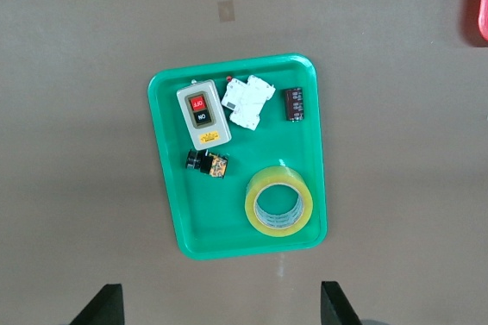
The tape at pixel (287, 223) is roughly 11 cm across.
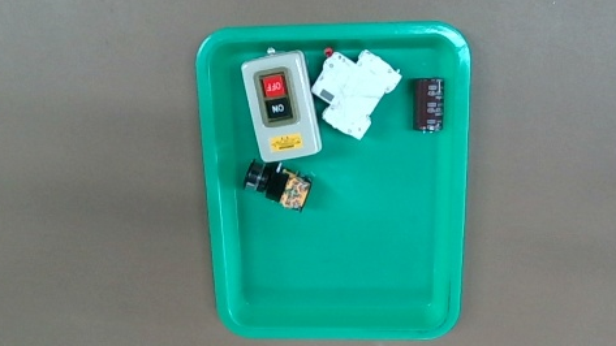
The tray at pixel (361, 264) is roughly 26 cm across.
